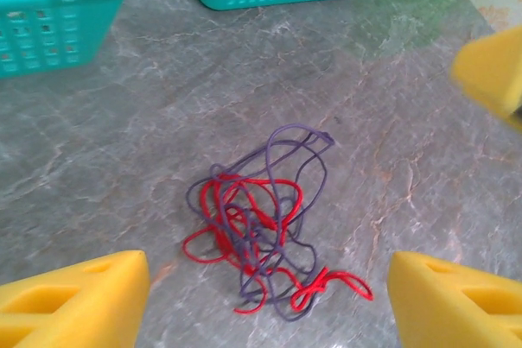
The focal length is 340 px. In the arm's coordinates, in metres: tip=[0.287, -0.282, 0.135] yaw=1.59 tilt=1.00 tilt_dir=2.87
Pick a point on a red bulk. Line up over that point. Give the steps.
Red bulk: pixel (239, 215)
Spot straight below the gripper: (183, 295)
Offset right in the image ≈ 0.031 m
Offset up in the image ≈ 0.048 m
Image right, in the arm's axes = (cos(yaw), sin(yaw)) = (cos(1.59), sin(1.59)) = (-0.019, 1.000)
Image up, in the arm's axes = (-sin(yaw), cos(yaw)) = (-1.000, -0.019)
Move = offset right × image right + offset up × image up = 0.031 × (-0.019, 1.000) + 0.048 × (-1.000, -0.019) = (-0.049, 0.030) m
New position = tip + move = (0.287, -0.282) + (-0.049, 0.030) = (0.238, -0.252) m
Length of the move = √((-0.049)² + 0.030²) = 0.057 m
Already lined up (within 0.02 m)? 0.057 ≥ 0.02, so no
